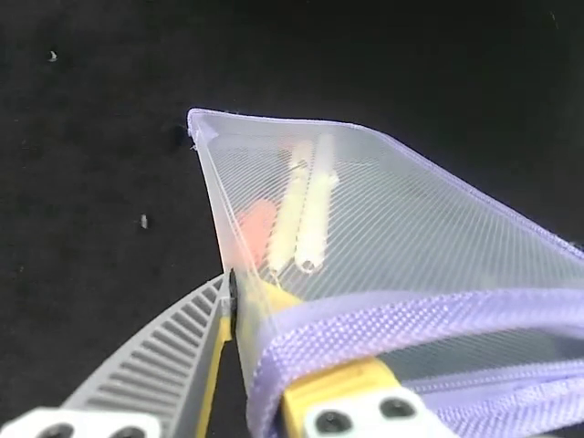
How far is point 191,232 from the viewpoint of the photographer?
26.6 centimetres

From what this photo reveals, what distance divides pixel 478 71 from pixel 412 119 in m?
0.067

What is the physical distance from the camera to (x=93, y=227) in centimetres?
25.5

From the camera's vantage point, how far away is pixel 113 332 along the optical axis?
9.99 inches

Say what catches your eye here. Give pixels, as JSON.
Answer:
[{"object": "pouch", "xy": [411, 236]}]

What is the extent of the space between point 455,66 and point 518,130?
70 millimetres

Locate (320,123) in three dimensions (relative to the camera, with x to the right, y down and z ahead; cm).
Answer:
(2.7, -6.2, 28.7)

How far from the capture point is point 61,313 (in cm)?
24.9

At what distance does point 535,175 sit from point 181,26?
27.9 centimetres

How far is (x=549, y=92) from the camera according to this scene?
32.4 cm

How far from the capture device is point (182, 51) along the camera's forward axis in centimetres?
27.1

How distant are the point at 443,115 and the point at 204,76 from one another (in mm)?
172

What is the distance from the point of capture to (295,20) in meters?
0.286

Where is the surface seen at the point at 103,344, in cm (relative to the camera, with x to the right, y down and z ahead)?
(-10.8, 7.9, 25.2)

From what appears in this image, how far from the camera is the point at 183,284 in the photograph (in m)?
0.263
